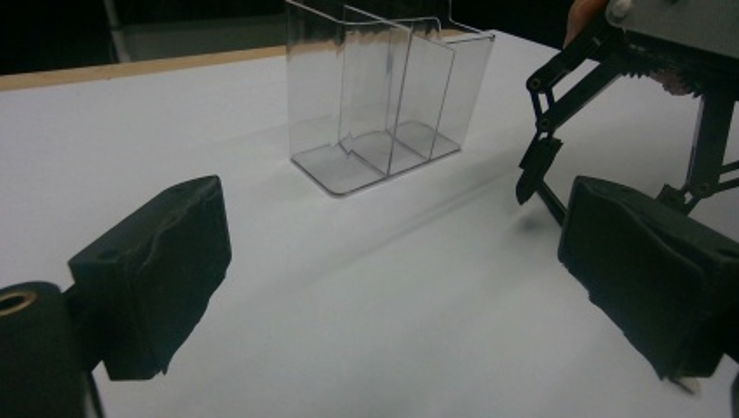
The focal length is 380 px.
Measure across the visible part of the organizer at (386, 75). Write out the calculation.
True size ≈ 12.9 cm
Edge pixels: (288, 97), (474, 97)
Size in the image = 474 - 288 = 186 px
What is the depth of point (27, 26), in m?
1.175
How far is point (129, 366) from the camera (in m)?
0.066
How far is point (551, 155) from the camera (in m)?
0.211
